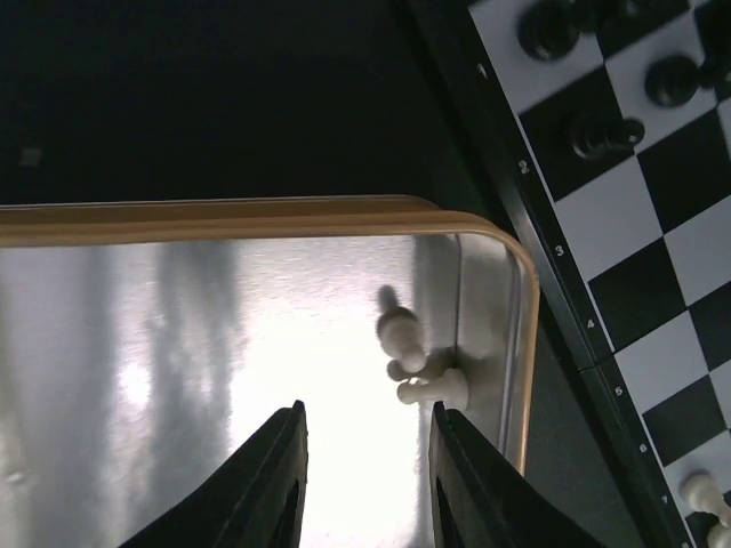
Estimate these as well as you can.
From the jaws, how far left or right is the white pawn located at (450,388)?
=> 2.8 centimeters to the right.
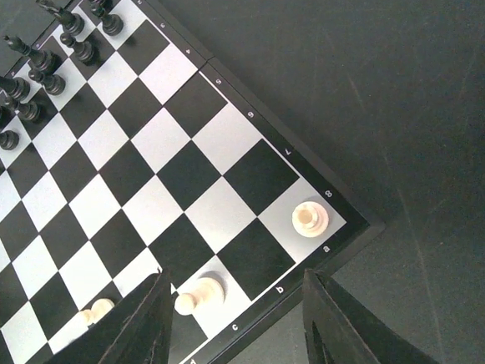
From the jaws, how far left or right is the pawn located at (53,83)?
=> 13.5 centimeters to the left.
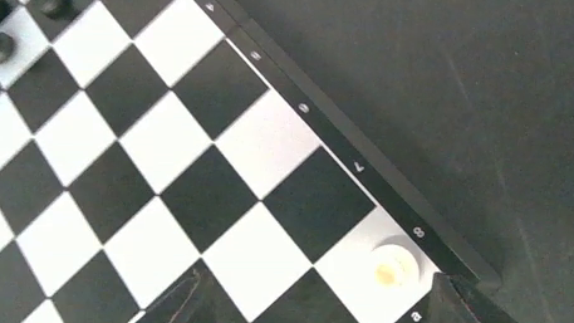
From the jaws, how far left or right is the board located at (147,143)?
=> 7.3 centimeters to the left.
